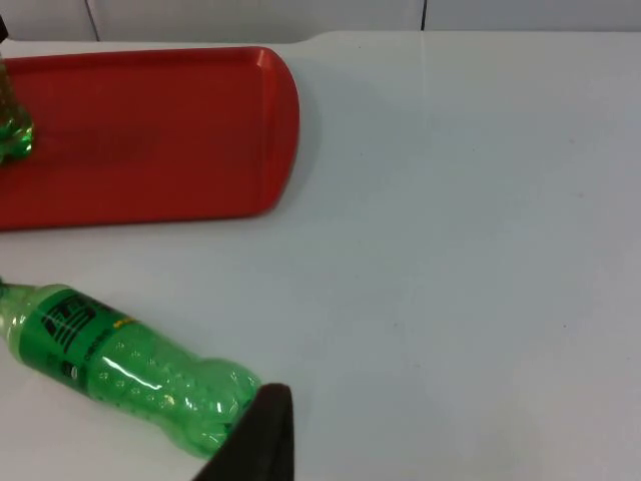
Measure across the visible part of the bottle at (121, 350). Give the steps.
Real size ≈ 5.5 cm
Edge pixels: (97, 399), (136, 321)
Apparent size = √((136 - 97)² + (399 - 321)²) = 87 px
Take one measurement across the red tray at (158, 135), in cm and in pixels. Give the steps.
Real size ≈ 25.9 cm
Edge pixels: (36, 142), (298, 128)
Apparent size = √((298 - 36)² + (142 - 128)²) = 262 px
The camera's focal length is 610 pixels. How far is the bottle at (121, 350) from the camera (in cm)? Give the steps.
Distance = focal length · real size / apparent size = 610 · 5.5 / 87 = 38.6 cm
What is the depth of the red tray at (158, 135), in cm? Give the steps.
Distance = focal length · real size / apparent size = 610 · 25.9 / 262 = 60.3 cm
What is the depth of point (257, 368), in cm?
44.1
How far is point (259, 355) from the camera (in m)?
0.448
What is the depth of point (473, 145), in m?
0.591
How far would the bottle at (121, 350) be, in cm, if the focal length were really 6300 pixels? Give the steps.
Distance = focal length · real size / apparent size = 6300 · 5.5 / 87 = 398.3 cm
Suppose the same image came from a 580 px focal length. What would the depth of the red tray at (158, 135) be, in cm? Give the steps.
Distance = focal length · real size / apparent size = 580 · 25.9 / 262 = 57.3 cm
